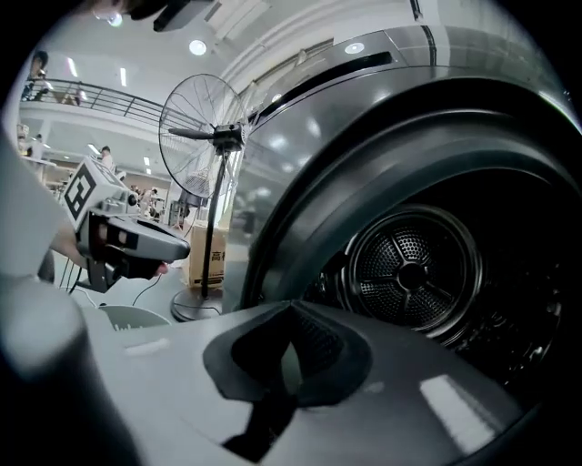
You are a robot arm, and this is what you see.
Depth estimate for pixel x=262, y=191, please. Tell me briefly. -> 13.4 cm.
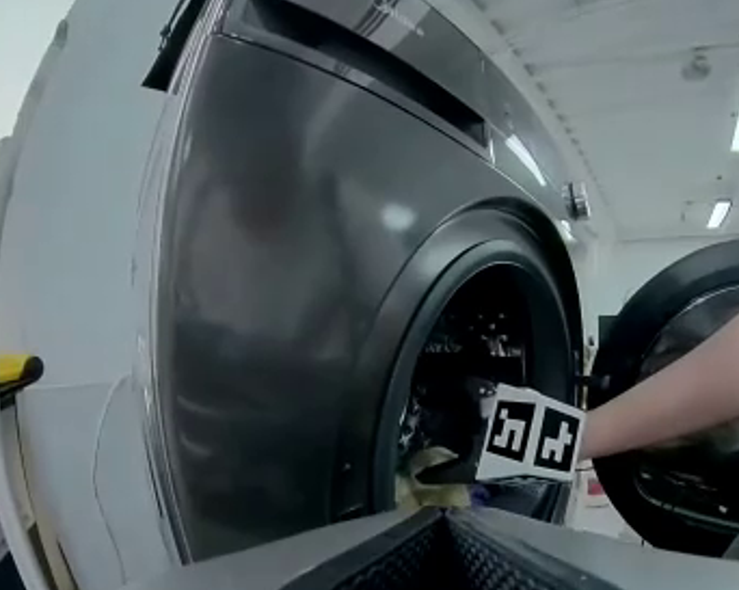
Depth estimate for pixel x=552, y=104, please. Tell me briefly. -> 235.8 cm.
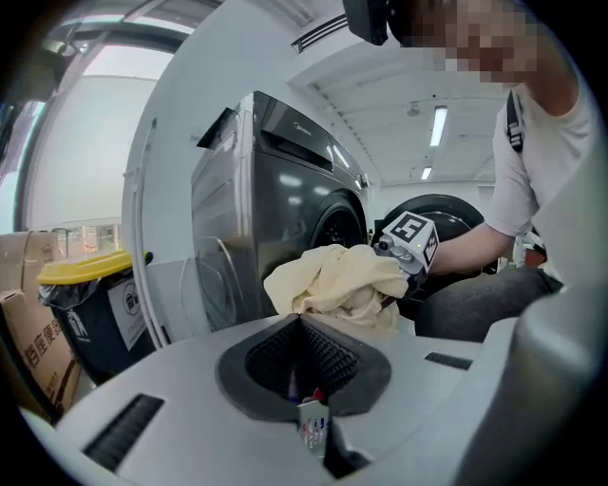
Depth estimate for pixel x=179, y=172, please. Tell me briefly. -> 56.3 cm.
